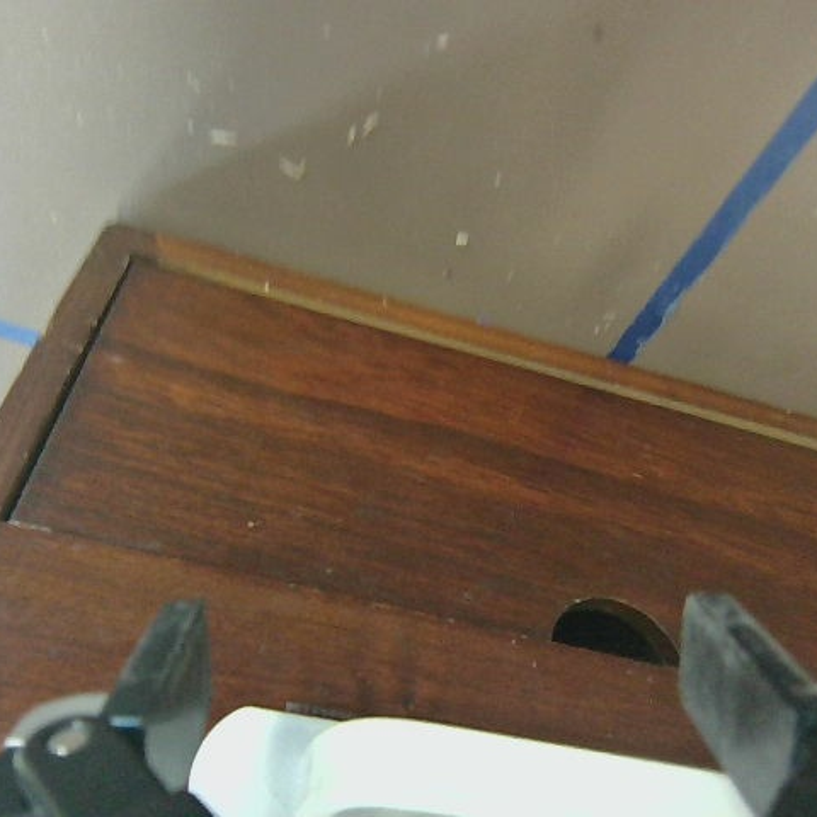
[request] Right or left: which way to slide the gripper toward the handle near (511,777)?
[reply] right
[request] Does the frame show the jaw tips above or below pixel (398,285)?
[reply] below
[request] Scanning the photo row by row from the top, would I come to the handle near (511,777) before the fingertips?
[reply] no
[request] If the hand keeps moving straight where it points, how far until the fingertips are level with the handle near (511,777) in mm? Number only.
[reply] 6
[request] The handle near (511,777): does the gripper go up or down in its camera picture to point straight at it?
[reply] down
